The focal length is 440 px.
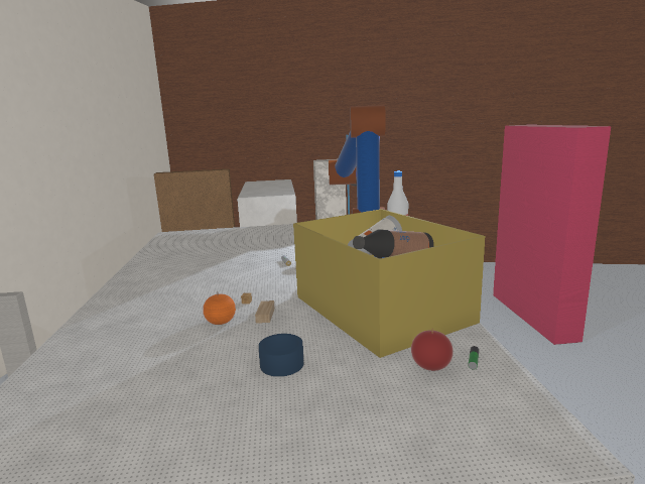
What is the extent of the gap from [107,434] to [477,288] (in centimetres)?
81.7

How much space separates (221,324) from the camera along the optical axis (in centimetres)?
111.0

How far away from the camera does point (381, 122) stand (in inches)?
53.65

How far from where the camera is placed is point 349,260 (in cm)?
98.5

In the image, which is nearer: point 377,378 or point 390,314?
point 377,378

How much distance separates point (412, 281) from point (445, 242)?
241 millimetres

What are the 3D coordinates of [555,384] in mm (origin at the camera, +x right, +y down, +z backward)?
(1248, 763, -2358)

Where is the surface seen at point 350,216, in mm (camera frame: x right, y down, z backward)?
(82, -76, -1300)

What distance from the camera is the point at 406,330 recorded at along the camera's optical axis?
3.153 feet

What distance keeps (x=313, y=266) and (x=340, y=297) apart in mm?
136

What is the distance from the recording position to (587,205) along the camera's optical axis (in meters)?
2.52

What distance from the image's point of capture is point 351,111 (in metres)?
1.37

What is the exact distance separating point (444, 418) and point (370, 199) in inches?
32.08

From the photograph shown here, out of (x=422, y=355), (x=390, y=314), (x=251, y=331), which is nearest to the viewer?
(x=422, y=355)

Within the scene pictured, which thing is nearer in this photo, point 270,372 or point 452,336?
point 270,372

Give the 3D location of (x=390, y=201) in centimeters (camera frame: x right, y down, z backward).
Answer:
(24.6, -14.7, -159.2)

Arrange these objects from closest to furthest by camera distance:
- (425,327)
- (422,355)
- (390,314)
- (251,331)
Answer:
(422,355), (390,314), (425,327), (251,331)

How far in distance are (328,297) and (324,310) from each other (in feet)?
0.16

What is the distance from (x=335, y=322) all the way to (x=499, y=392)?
0.42 meters

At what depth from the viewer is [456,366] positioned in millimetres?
897

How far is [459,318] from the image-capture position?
3.400 ft

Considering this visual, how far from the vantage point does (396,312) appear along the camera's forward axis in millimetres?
934
